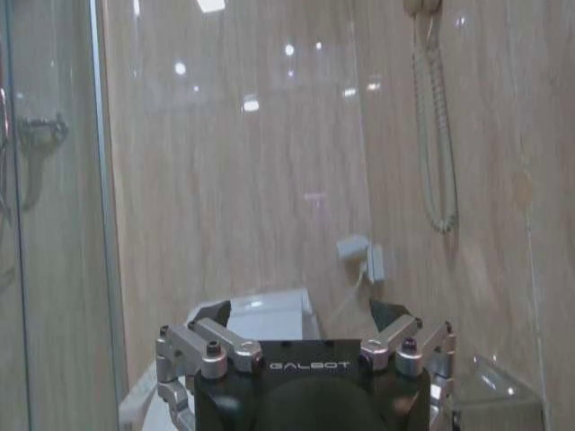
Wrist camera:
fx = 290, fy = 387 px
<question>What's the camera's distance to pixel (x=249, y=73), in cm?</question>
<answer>About 106.3 centimetres.</answer>
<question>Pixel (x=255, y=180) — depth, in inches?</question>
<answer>About 40.9 inches.</answer>
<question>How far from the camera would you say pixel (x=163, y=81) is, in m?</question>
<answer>About 1.066 metres.</answer>
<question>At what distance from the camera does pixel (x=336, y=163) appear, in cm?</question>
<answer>About 103.9 centimetres.</answer>
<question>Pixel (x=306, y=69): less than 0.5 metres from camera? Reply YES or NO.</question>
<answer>NO.</answer>
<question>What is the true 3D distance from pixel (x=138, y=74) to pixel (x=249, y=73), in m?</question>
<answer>About 0.411 metres.</answer>
